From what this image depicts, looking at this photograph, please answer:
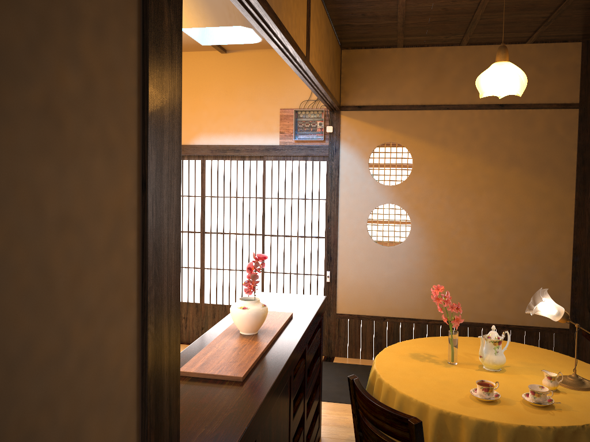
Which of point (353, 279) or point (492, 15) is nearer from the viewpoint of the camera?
point (492, 15)

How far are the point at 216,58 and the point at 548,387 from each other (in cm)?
412

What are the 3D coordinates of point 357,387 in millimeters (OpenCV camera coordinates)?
(243, 706, 1987)

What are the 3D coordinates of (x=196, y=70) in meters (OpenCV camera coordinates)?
(-1.02, -1.40, 5.25)

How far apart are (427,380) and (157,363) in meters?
1.93

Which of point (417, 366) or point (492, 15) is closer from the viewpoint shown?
point (417, 366)

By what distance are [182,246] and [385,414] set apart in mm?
3933

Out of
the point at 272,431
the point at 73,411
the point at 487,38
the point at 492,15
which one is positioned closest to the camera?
the point at 73,411

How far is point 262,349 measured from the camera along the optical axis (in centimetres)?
229

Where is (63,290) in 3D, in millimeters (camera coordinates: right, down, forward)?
(-397, 144, 873)

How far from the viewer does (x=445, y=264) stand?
487 centimetres

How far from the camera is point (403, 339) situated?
16.3 feet

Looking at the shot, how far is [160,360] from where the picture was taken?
1218 mm

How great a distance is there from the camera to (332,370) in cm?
473

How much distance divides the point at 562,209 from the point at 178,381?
14.2 feet

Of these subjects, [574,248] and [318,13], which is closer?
[318,13]

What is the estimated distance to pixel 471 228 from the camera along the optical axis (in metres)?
4.80

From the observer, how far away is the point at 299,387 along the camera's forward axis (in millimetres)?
2795

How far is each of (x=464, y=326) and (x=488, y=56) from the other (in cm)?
253

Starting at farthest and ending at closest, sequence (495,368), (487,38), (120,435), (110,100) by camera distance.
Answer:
(487,38), (495,368), (120,435), (110,100)

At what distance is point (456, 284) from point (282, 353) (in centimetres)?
301

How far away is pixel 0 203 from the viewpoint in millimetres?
729

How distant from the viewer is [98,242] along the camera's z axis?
0.97m
